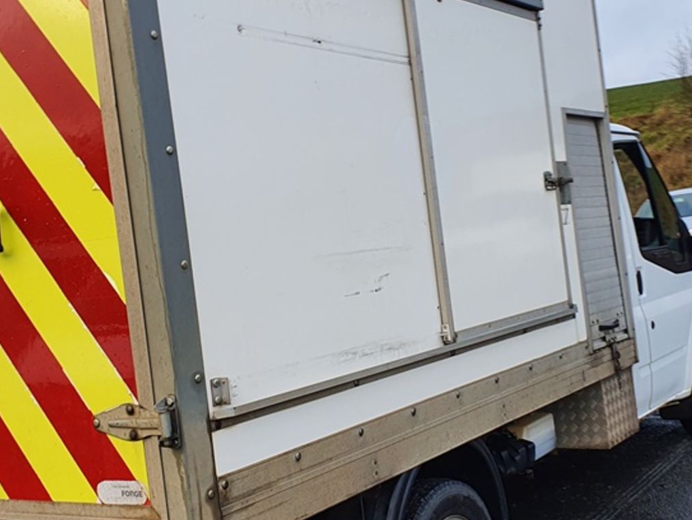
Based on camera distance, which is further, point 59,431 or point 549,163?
point 549,163

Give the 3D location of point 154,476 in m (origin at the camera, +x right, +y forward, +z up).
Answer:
(-0.51, 2.41, -0.58)

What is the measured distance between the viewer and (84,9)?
8.16 feet

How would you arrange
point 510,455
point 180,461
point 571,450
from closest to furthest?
1. point 180,461
2. point 510,455
3. point 571,450

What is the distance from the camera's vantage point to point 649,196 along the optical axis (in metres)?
5.52

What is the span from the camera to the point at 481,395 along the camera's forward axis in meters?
3.48

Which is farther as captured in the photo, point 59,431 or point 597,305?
point 597,305

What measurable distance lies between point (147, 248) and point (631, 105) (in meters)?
5.04

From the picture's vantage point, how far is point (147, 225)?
7.81 feet

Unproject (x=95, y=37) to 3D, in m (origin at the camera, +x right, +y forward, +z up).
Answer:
(-0.67, 2.45, 0.60)

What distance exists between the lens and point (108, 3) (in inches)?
95.1

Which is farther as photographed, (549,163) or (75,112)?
(549,163)

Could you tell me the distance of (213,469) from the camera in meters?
2.40

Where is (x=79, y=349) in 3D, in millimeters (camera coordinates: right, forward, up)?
(-764, 2615, -260)

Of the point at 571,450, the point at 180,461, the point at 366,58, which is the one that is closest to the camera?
the point at 180,461

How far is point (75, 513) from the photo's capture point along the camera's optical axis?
2.65m

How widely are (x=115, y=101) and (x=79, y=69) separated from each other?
19cm

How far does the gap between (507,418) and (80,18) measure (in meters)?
2.22

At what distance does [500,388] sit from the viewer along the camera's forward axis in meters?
3.60

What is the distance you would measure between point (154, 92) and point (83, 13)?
325mm

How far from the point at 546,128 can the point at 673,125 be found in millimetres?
14834

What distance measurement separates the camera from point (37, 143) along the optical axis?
2.66 m

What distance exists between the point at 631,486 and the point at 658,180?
78.3 inches
